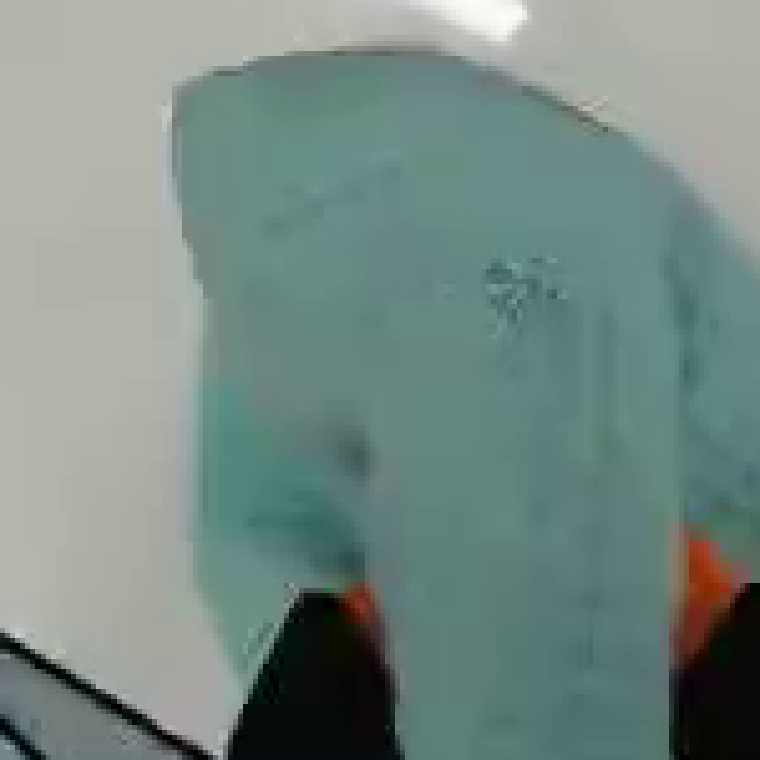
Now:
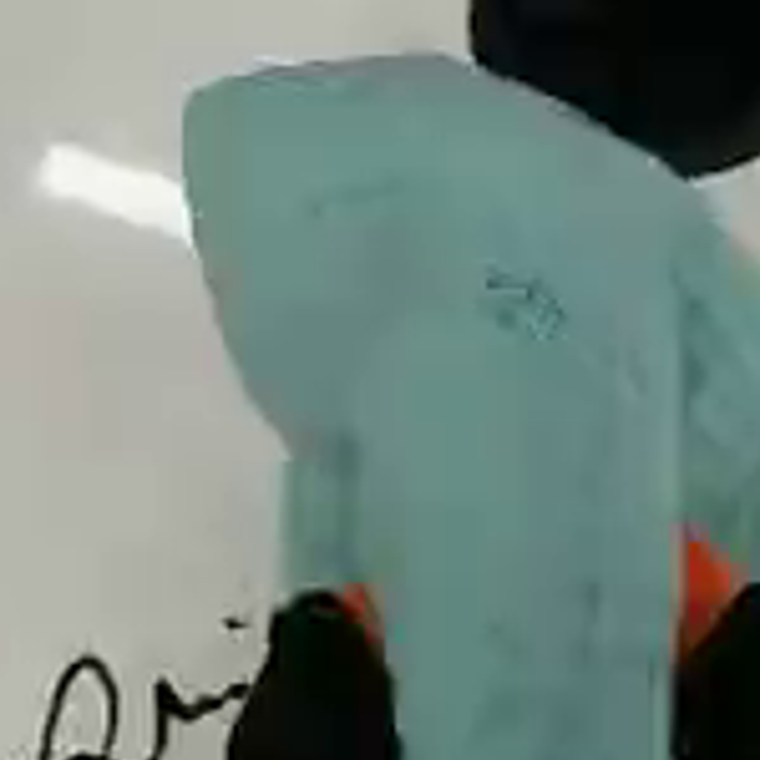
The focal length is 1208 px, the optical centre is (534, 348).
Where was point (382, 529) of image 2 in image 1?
moved
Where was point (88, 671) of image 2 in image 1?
out of view
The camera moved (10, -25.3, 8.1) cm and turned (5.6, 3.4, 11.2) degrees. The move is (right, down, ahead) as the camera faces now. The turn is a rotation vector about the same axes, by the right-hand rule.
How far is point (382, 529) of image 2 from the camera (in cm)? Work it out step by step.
Match in image 1: it moved, so can't triangulate
Estimated depth ~ 13.6 cm
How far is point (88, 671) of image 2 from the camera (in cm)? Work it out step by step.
Match in image 1: out of view, so can't triangulate
Estimated depth ~ 24.4 cm
